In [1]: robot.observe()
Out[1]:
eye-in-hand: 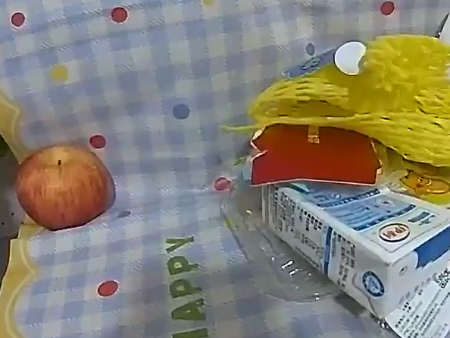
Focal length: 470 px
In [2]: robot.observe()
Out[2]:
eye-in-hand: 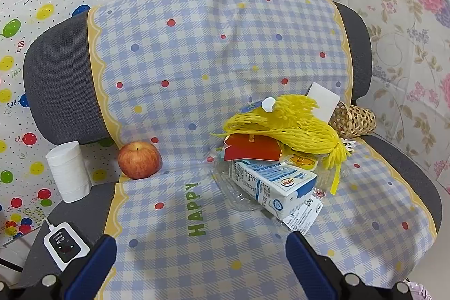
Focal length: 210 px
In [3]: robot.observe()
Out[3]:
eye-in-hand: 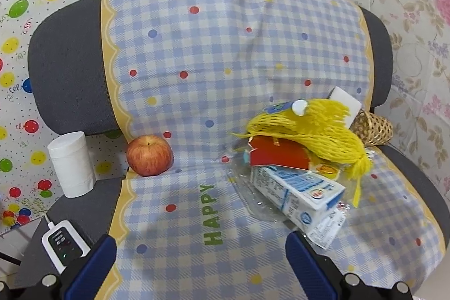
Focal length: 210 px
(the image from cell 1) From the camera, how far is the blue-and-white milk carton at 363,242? ~220 millimeters.
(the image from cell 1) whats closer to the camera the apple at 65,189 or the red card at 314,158 The red card.
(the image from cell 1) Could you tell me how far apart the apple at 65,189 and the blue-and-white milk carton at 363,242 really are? ~249 millimeters.
